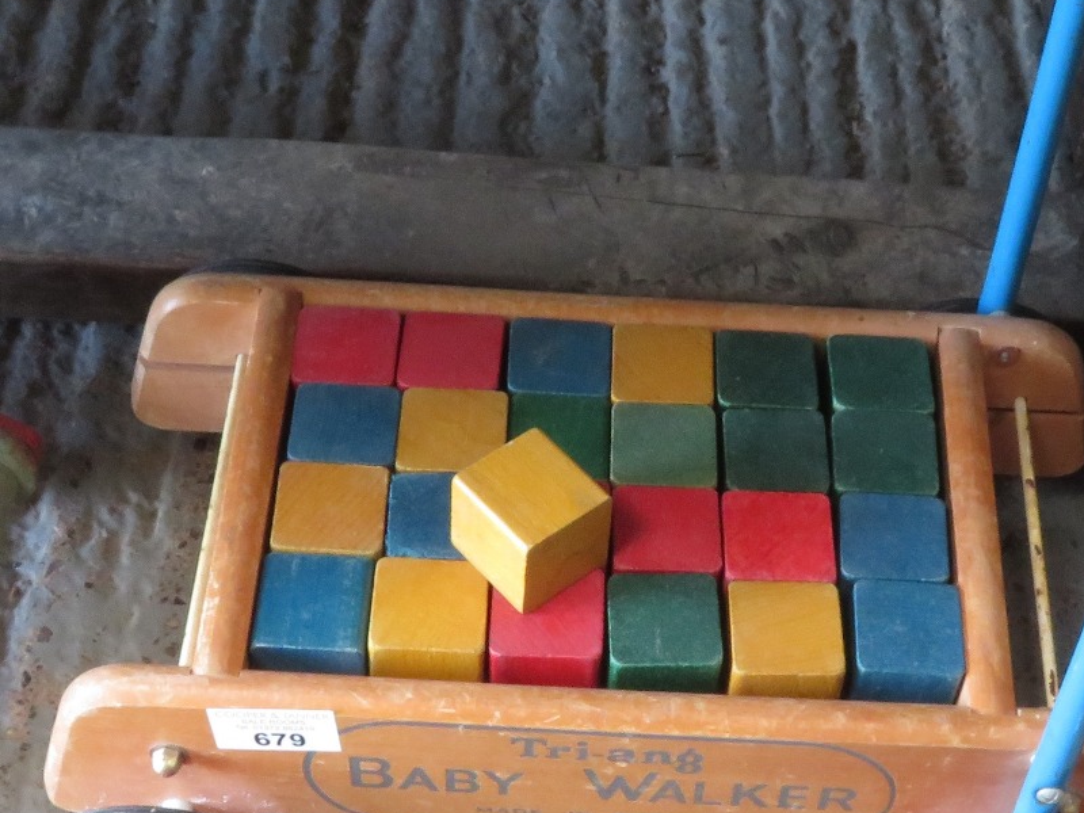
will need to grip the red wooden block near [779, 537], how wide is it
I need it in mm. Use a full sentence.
In reality, the red wooden block near [779, 537] is 43 mm wide.
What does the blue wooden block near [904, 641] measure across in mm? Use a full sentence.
To fit around the blue wooden block near [904, 641], the fingers should spread 43 mm.
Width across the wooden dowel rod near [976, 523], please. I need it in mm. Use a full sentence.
Width-wise, the wooden dowel rod near [976, 523] comes in at 17 mm.
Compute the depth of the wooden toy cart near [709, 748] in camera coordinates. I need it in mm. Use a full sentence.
The z-distance from the camera to the wooden toy cart near [709, 748] is 919 mm.
